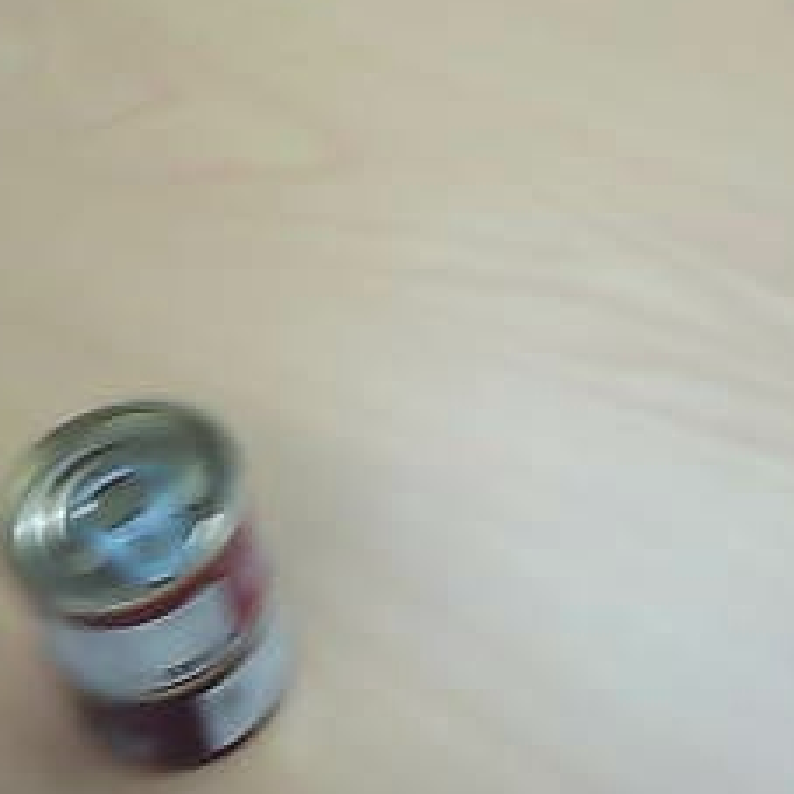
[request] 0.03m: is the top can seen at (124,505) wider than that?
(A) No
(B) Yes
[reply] (B)
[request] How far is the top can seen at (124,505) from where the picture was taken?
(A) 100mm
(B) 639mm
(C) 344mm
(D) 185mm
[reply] (C)
